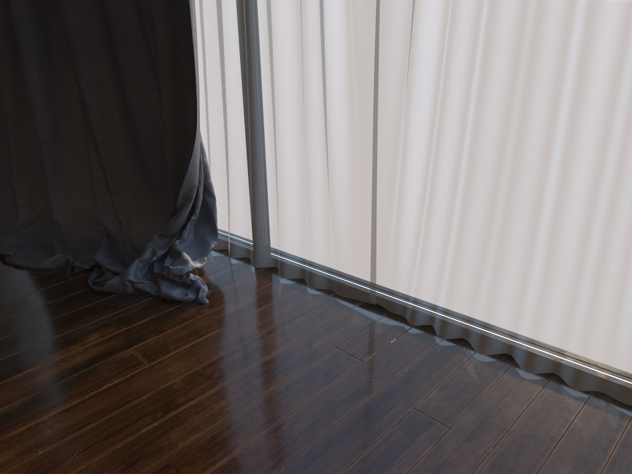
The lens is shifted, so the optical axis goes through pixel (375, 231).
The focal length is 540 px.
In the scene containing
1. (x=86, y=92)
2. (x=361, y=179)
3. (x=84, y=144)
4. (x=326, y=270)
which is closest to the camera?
(x=361, y=179)

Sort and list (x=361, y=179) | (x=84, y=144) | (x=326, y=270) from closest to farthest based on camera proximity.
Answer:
1. (x=361, y=179)
2. (x=326, y=270)
3. (x=84, y=144)

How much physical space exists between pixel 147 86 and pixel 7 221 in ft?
3.66

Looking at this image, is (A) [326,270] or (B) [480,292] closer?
(B) [480,292]

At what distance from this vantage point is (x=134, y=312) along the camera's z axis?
82.4 inches

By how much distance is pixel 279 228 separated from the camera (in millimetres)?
2252

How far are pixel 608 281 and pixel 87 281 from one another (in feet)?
6.69

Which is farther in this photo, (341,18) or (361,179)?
(361,179)

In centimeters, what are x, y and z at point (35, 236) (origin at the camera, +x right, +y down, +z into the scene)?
(-162, 2, 259)

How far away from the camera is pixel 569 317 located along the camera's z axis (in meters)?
1.71

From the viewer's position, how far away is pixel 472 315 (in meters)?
1.91

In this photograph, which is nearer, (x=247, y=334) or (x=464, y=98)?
(x=464, y=98)

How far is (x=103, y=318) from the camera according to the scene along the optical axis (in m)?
2.05

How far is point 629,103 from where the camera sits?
1.39 m

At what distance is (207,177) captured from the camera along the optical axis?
7.85 feet

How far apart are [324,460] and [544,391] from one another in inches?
29.1

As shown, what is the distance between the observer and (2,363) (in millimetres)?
1792

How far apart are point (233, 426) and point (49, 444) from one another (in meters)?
0.49

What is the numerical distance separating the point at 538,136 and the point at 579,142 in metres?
0.14

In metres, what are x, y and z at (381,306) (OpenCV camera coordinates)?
(0.02, 0.30, 2.18)

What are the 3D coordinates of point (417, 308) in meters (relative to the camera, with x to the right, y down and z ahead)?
(0.15, 0.28, 2.00)

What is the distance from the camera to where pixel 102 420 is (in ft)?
5.14

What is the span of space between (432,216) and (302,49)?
75cm
